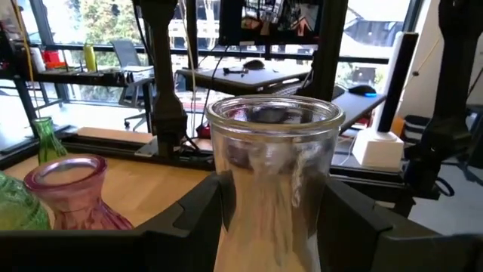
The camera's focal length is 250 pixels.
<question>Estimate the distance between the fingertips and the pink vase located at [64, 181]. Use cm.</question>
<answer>The distance from the fingertips to the pink vase located at [64, 181] is 10.9 centimetres.</answer>
